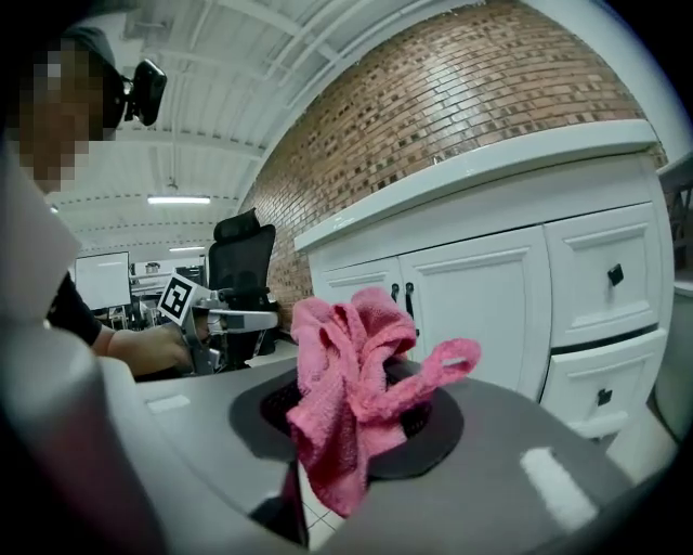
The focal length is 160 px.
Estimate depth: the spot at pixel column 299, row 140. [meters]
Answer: Close to 1.36 m.
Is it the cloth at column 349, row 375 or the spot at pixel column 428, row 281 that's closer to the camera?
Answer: The cloth at column 349, row 375 is closer to the camera.
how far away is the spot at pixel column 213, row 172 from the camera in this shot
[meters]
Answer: I'd estimate 2.16 m.
